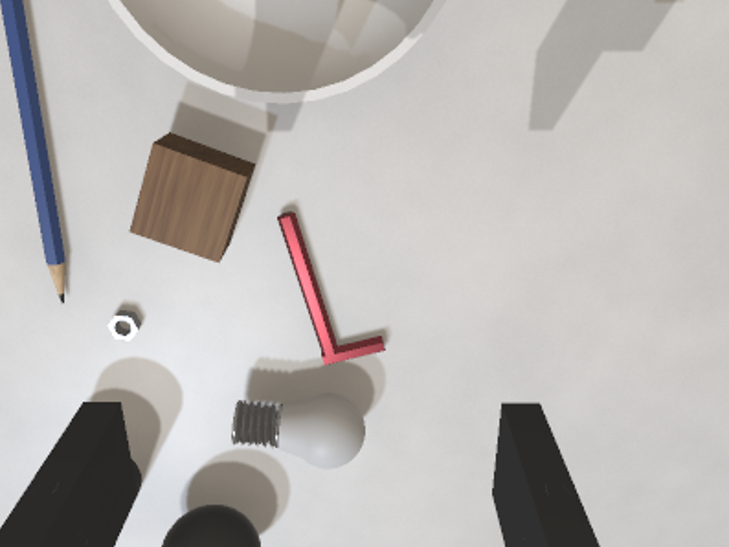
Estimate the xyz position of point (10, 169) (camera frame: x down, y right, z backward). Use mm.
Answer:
(-35, -121, -225)

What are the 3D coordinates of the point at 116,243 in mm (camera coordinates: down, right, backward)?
(-11, -89, -235)

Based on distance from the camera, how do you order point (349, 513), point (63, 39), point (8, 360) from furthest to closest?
point (349, 513) > point (8, 360) > point (63, 39)

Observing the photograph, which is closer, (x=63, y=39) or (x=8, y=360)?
(x=63, y=39)

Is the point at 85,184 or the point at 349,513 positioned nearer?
the point at 85,184

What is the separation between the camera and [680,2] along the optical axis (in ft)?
0.680

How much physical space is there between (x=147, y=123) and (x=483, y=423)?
16.8cm

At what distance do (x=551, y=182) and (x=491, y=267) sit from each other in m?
0.036

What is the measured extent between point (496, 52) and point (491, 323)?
0.097m

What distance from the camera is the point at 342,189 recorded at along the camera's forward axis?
0.750 ft

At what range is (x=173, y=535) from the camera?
0.254 meters

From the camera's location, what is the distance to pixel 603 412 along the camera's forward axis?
0.263 metres

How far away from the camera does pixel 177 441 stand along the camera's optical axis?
0.875ft

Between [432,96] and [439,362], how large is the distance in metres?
0.100

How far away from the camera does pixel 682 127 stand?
22.2 centimetres

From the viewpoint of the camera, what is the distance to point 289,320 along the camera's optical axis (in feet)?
0.810

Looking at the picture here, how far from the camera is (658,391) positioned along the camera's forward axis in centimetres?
25.9
